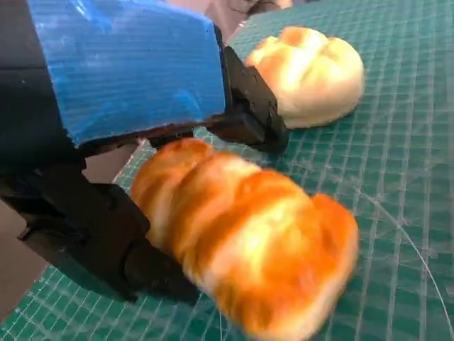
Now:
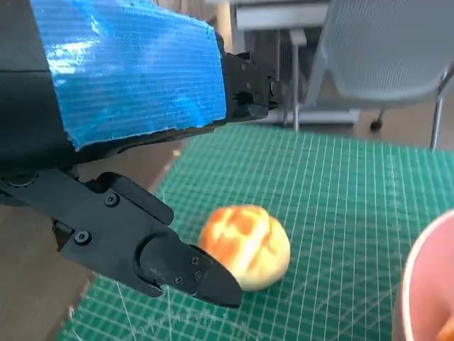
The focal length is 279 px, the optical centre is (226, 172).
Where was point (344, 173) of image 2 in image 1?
out of view
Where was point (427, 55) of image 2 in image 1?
out of view
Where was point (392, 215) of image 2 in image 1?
out of view
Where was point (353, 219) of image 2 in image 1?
out of view
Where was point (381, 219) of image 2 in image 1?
out of view
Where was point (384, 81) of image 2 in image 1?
out of view
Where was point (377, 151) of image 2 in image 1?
out of view
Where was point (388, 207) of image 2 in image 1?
out of view
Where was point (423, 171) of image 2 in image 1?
out of view
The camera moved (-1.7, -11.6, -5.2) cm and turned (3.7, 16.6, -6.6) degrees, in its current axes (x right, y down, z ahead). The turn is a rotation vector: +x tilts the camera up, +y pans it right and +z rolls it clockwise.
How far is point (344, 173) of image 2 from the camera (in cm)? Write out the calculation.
In image 1: out of view, so can't triangulate
Estimated depth ≈ 33.5 cm
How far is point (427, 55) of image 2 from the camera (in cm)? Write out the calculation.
In image 1: out of view, so can't triangulate
Estimated depth ≈ 77.8 cm
